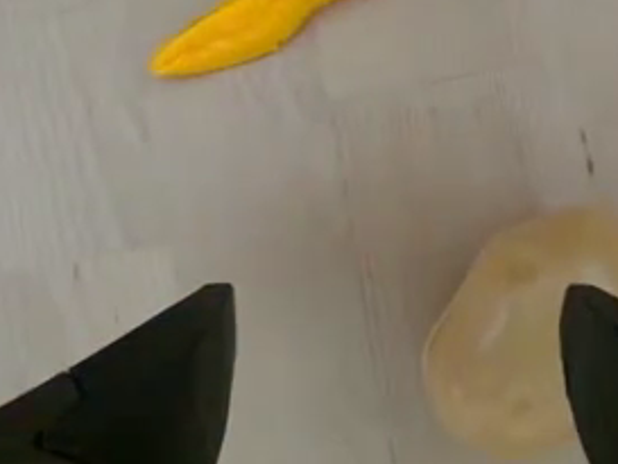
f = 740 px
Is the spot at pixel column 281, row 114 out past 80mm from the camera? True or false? true
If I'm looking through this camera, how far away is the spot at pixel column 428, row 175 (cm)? It's roughly 17.8cm from the lens.
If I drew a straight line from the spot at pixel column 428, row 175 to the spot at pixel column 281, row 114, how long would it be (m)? Around 0.039m, point to point.
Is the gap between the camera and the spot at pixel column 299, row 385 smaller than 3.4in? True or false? false
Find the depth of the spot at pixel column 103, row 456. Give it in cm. I'd estimate 6.3cm.
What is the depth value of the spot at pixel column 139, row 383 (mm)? Approximately 74mm.
